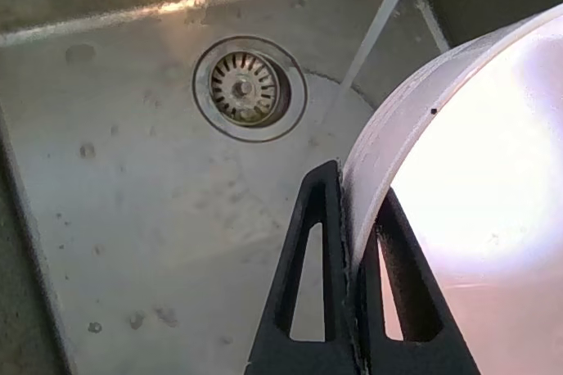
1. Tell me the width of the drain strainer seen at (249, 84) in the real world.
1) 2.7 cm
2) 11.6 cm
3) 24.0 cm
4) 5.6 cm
2
